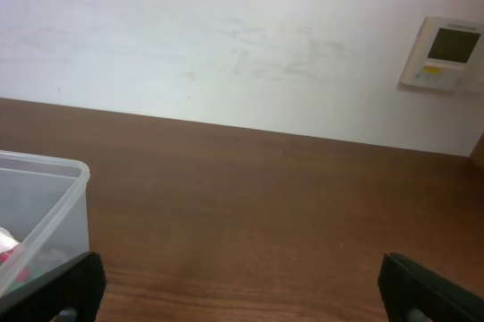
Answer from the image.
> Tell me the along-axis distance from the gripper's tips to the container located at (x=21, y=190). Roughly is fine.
16 centimeters
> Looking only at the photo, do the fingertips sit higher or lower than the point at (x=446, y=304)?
Higher
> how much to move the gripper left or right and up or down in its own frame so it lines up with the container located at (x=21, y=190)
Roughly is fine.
Left by 21 centimeters; down by 7 centimeters
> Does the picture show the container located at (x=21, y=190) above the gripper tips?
Yes
